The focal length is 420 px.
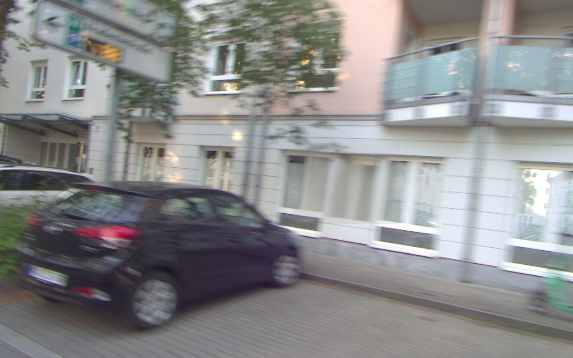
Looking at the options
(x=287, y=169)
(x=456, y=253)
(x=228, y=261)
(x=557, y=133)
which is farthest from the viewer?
(x=287, y=169)

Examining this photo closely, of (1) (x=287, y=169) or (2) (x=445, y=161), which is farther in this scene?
(1) (x=287, y=169)

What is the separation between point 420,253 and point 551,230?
99.2 inches

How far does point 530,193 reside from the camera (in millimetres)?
7557

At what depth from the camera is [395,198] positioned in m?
9.14

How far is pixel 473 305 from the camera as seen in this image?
5782 millimetres

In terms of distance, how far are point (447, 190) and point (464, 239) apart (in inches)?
39.6

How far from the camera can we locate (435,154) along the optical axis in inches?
334

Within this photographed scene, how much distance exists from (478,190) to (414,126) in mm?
1888

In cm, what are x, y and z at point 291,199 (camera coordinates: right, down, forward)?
(14, 52, 1081)

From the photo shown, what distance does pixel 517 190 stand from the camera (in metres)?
7.63

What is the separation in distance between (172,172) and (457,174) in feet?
28.0

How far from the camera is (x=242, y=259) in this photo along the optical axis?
5.54m

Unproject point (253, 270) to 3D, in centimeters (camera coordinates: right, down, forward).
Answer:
(-45, 123, 584)

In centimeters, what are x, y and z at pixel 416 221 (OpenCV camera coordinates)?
(280, 88, 878)

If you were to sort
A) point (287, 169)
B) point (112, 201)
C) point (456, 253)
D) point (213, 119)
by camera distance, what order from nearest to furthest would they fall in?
1. point (112, 201)
2. point (456, 253)
3. point (287, 169)
4. point (213, 119)

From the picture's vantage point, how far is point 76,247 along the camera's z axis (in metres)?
4.24

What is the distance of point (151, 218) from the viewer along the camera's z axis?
4.45 meters

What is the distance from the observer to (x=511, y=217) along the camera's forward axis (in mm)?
7568

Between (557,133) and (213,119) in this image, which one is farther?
(213,119)

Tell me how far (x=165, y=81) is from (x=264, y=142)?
4.38 metres

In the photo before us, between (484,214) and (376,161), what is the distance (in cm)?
257

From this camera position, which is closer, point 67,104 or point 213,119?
point 213,119
